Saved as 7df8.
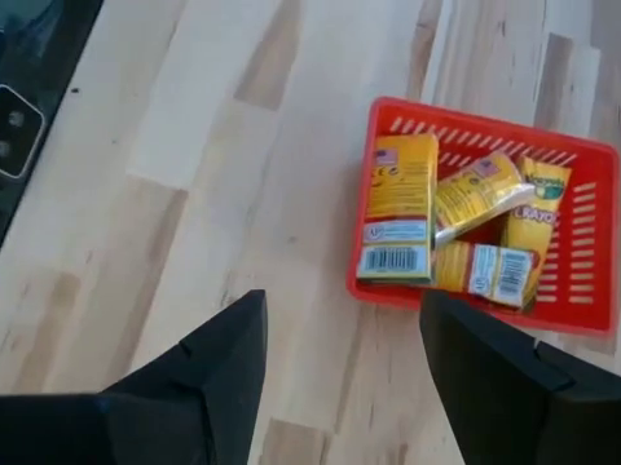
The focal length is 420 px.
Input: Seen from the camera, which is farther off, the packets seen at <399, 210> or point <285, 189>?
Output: The farther one is point <285, 189>.
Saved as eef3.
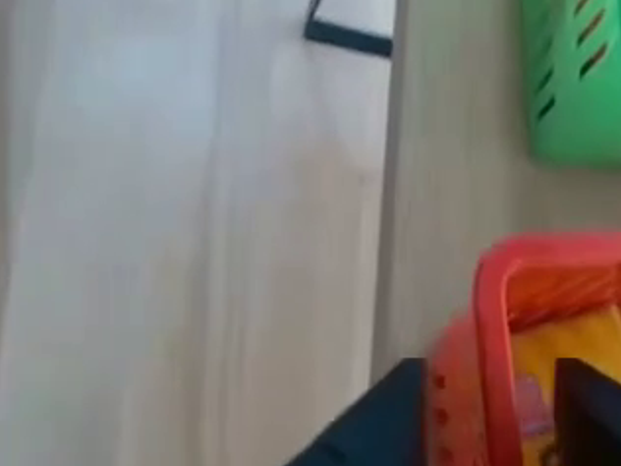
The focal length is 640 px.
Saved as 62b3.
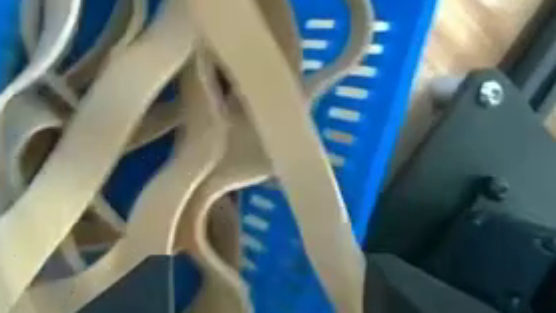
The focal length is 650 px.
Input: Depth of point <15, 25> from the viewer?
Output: Somewhere near 140mm.
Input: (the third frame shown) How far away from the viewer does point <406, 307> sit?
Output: 89mm from the camera.
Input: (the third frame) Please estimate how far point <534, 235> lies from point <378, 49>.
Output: About 77mm.
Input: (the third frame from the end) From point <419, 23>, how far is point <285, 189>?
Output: approx 163mm
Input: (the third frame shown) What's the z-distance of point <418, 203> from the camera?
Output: About 241mm.
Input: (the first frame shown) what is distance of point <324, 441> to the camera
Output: Somewhere near 253mm.
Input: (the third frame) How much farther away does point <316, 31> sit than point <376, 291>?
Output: Point <316, 31> is 113mm farther back.
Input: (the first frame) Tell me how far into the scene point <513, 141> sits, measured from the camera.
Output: Its depth is about 246mm.
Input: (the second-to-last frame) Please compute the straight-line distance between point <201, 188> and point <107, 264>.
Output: approx 48mm
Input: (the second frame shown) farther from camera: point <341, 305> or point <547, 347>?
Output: Point <341, 305> is the farther one.
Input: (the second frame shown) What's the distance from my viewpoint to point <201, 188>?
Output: 284mm from the camera.
